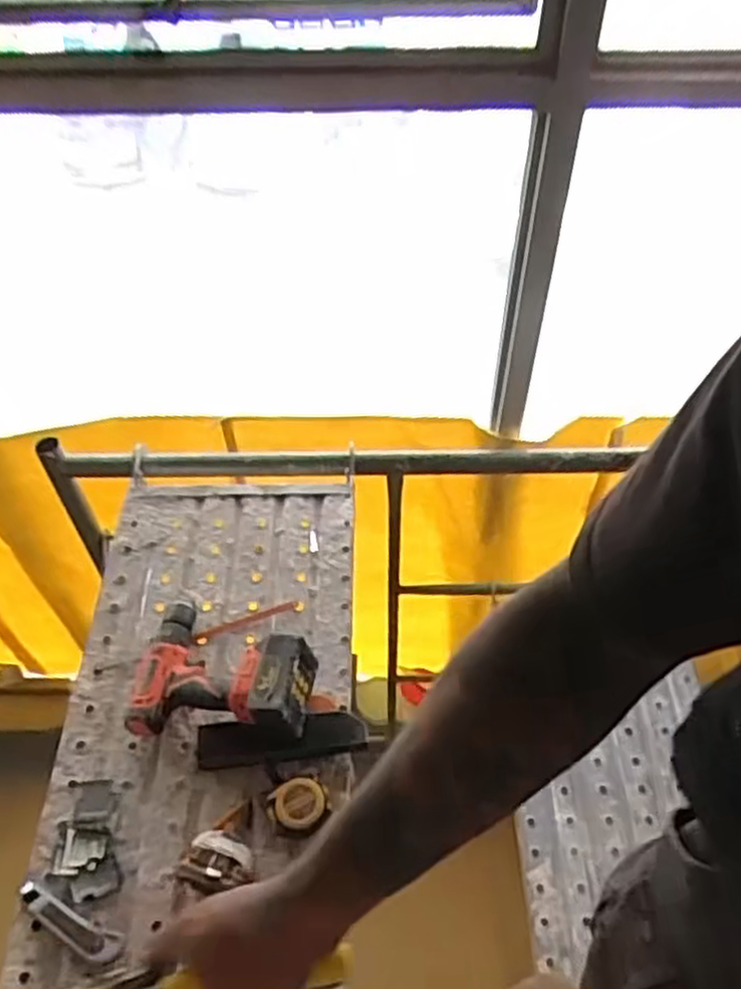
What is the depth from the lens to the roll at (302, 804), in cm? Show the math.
Opposite edges: (268, 802), (328, 802)
Actual size across the view ≈ 7.3 cm
Size in pixels = 328 - 268 = 60 px
Focal length ≈ 770 px
Depth = focal length * actual size / size in pixels = 770 * 7.3 / 60 = 93.7 cm
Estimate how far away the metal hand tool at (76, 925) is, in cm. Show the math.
Opposite edges: (19, 890), (119, 957)
Actual size across the view ≈ 13.6 cm
Size in pixels = sqrt((119 - 19)^2 + (957 - 890)^2) = 120 px
Depth = focal length * actual size / size in pixels = 770 * 13.6 / 120 = 87.3 cm
